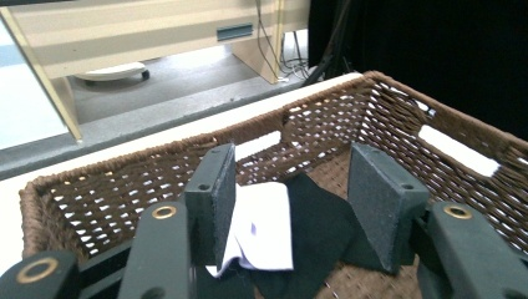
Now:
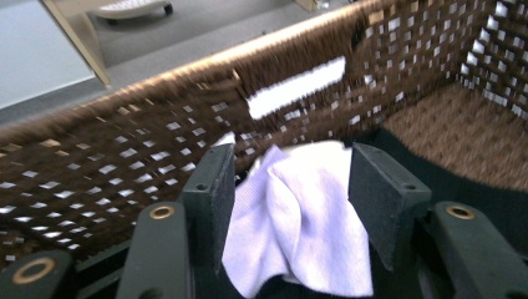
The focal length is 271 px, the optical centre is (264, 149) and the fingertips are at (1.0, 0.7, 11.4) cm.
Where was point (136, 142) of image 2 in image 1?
[153, 176]
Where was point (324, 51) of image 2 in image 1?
[265, 127]
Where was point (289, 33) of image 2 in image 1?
[244, 116]
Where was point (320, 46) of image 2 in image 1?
[263, 125]
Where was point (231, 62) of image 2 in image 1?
[212, 133]
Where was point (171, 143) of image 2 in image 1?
[172, 178]
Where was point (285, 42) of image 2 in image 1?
[243, 122]
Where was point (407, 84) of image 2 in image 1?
[324, 147]
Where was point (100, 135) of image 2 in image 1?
[134, 171]
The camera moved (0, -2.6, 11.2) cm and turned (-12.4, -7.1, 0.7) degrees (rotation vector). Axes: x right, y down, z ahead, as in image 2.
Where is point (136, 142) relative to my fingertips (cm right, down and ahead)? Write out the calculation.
In image 1: (153, 176)
Lens distortion: small
Corrected for the turn = (153, 176) rotated by (12.4, 7.1, -0.7) degrees = (190, 118)
Shift in x = 190 - 136 = 54 px
Pixels from centre = 190 - 264 = -74 px
Depth = (focal length * move right - pixels from centre * move ahead) / shift = (271 * 0 - (-74) * 11.2) / 54 = (0 - (-828.8)) / 54 = 828.8 / 54 = 15.3 cm
Right of the camera = (x - centre x) * depth / focal length = (136 - 264) * 15.3 / 271 = -7.2 cm
Down from the camera = (y - centre y) * depth / focal length = (142 - 149) * 15.3 / 271 = -0.4 cm
From the fingertips = (right, down, depth) - fingertips = (-7.2, -0.4, 15.3) - (1.0, 0.7, 11.4) = (-8.2, -1.1, 3.9) cm
Between the fingers? no
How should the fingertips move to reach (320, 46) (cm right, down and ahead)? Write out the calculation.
In image 1: (263, 125)
Lens distortion: small
Corrected for the turn = (263, 125) rotated by (12.4, 7.1, -0.7) degrees = (297, 63)
Shift in x = 297 - 320 = -23 px
Pixels from centre = 297 - 264 = 33 px
Depth = (focal length * move right - pixels from centre * move ahead) / shift = (271 * 0 - 33 * 11.2) / (-23) = (0 - 369.6) / (-23) = -369.6 / (-23) = 16.1 cm
Right of the camera = (x - centre x) * depth / focal length = (320 - 264) * 16.1 / 271 = 3.3 cm
Down from the camera = (y - centre y) * depth / focal length = (46 - 149) * 16.1 / 271 = -6.1 cm
From the fingertips = (right, down, depth) - fingertips = (3.3, -6.1, 16.1) - (1.0, 0.7, 11.4) = (2.3, -6.8, 4.7) cm
Between the fingers? no
